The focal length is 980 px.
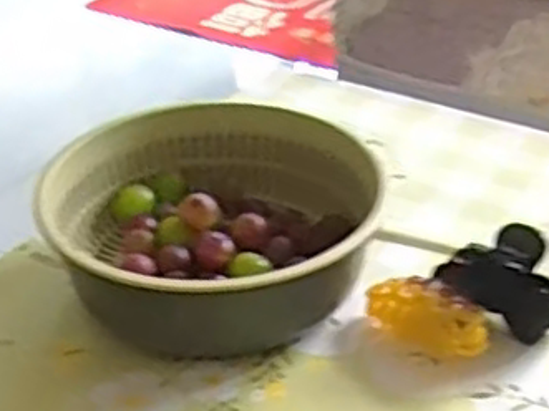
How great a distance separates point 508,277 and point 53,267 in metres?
0.302

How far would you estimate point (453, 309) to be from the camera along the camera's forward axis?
60.4 cm

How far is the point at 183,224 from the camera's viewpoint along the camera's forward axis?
26.67 inches

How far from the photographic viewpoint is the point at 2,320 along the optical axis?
629mm

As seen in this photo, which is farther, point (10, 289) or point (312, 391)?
point (10, 289)

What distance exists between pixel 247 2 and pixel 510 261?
81.02 inches

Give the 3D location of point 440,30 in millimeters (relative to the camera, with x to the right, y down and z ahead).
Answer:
(211, -222, 1301)

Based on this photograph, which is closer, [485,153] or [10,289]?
[10,289]

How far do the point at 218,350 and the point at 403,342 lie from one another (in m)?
0.118

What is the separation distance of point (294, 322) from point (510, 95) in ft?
2.404

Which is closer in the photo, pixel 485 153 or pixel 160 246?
pixel 160 246

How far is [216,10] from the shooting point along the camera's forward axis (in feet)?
8.328

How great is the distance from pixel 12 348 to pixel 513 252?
31.9 cm

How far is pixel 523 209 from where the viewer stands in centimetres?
74.8

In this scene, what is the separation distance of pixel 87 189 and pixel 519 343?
12.28 inches

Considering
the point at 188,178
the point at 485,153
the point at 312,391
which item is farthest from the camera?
the point at 485,153

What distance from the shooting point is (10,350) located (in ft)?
1.992

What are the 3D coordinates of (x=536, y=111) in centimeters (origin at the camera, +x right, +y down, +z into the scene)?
(32.7, -11.5, 126.5)

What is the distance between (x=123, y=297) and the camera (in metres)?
0.610

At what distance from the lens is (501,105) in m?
1.282

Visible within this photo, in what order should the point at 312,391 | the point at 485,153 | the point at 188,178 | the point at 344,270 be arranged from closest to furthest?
1. the point at 312,391
2. the point at 344,270
3. the point at 188,178
4. the point at 485,153

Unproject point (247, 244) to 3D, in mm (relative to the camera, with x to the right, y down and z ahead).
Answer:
(-18, 26, 659)

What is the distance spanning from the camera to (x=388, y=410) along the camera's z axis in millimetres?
569
